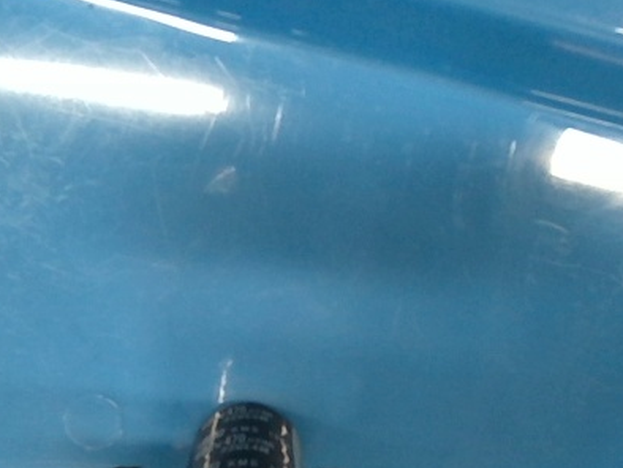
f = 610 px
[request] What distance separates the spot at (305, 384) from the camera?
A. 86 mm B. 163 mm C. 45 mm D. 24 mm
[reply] B
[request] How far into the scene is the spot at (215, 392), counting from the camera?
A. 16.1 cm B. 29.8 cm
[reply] A
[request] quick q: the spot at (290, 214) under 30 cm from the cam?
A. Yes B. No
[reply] A
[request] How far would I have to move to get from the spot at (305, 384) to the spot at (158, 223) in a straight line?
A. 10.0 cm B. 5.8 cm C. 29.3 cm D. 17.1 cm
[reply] B
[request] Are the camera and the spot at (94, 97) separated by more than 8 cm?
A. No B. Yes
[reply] B
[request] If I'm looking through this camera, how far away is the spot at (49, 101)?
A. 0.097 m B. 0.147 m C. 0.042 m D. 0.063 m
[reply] B
